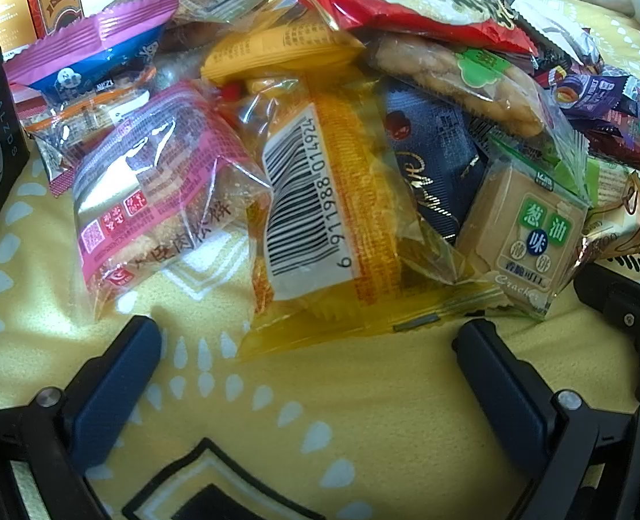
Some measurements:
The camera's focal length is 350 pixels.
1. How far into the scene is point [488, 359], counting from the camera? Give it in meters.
0.084m
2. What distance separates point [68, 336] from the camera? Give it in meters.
0.089m
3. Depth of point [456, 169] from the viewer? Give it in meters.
0.116m
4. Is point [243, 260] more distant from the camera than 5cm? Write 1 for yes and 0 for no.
1
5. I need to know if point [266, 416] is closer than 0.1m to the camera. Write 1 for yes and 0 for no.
1
